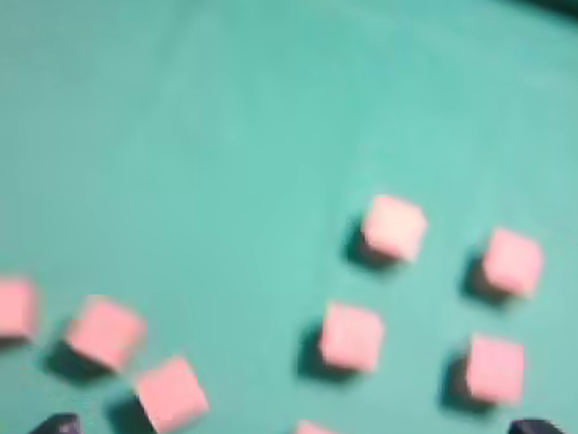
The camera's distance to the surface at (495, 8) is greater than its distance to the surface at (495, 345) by 15 centimeters.
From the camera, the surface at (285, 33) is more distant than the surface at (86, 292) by 11 centimeters.
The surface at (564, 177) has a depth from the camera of 54 centimeters.
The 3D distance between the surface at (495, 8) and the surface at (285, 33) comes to 16 centimeters.
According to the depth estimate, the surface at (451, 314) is 48 centimeters from the camera.
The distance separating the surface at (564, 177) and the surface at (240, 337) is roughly 26 centimeters.
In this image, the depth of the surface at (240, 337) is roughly 46 centimeters.
